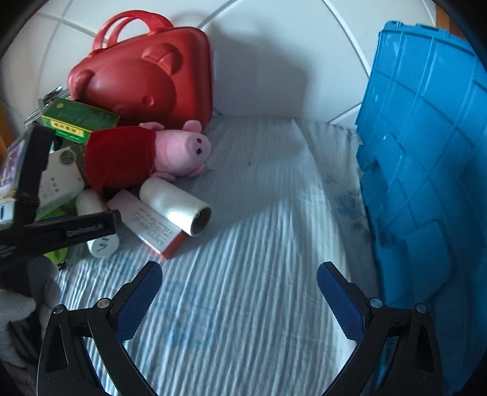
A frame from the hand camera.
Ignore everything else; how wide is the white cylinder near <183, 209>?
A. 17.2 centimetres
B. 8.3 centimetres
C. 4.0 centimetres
C
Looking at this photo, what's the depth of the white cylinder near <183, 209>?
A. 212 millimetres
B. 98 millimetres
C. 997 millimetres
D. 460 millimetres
A
